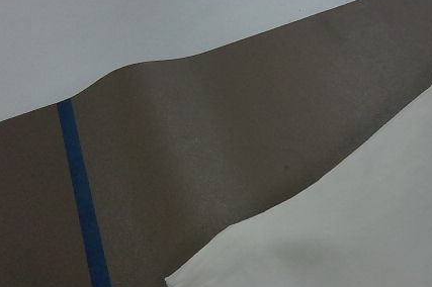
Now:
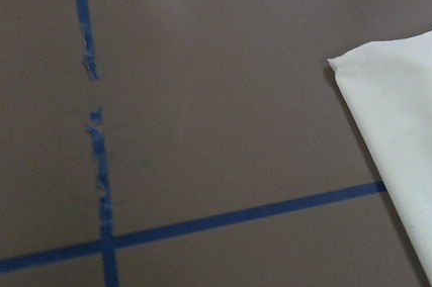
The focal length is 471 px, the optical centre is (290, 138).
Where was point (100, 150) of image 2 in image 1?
out of view
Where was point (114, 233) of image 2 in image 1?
out of view
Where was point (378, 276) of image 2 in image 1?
out of view
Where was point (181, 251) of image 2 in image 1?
out of view
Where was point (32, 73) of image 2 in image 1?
out of view
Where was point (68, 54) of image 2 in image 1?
out of view
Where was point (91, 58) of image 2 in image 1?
out of view
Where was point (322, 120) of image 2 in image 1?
out of view
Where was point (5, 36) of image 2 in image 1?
out of view
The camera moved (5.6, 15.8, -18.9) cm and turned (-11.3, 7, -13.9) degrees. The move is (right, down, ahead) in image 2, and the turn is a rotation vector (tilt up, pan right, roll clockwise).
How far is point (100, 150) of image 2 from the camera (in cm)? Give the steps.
Same point in image 1: out of view, so can't triangulate
Depth ≈ 38.0 cm
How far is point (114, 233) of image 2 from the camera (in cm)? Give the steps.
Same point in image 1: out of view, so can't triangulate
Depth ≈ 35.8 cm
